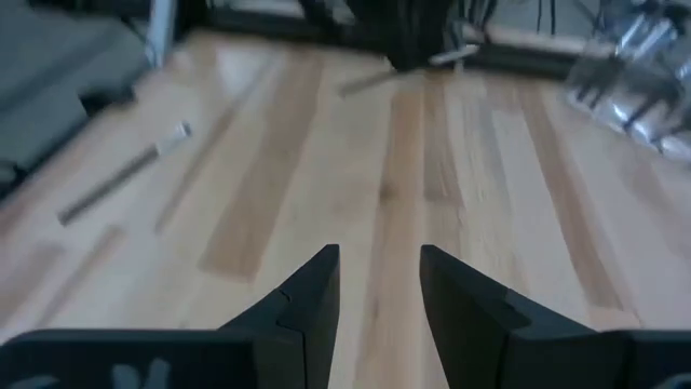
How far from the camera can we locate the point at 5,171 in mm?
323

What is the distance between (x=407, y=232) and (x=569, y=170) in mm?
216

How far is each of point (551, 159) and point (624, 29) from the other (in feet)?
0.687

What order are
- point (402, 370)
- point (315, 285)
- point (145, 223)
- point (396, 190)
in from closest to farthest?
point (315, 285), point (402, 370), point (145, 223), point (396, 190)

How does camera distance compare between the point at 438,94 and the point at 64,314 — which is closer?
the point at 64,314

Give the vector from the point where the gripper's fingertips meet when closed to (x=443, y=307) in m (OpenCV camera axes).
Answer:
(0.013, 0.009, -0.023)

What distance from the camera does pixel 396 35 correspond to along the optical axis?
0.308 meters

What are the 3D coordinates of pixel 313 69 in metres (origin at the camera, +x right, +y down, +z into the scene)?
(-0.046, -0.178, 0.493)

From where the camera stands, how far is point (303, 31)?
535 millimetres

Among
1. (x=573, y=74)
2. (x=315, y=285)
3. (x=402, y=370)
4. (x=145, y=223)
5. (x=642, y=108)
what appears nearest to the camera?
(x=315, y=285)

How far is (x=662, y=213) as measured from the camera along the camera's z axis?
35.1 cm

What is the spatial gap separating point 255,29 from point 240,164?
0.293 m

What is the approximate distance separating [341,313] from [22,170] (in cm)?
32.9

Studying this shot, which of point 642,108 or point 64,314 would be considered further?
point 642,108

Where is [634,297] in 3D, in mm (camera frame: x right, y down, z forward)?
(235, 83, 283)

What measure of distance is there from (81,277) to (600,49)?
609mm

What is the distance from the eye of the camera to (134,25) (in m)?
0.538

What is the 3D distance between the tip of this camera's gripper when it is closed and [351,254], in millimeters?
185

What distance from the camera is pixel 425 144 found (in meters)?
0.398

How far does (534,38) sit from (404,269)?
540 millimetres

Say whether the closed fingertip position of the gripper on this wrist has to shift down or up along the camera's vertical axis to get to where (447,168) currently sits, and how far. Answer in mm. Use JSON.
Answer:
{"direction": "up", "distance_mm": 48}

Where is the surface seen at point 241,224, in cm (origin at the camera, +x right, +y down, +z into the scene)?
(-9.1, 2.4, 30.4)

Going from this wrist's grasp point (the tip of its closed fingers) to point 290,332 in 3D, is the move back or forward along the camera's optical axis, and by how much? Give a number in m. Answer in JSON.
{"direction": "back", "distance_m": 0.052}

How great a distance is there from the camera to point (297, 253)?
0.288 metres

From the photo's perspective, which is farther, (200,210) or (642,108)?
(642,108)

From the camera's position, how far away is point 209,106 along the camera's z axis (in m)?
0.417

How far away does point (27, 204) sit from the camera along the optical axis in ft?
0.985
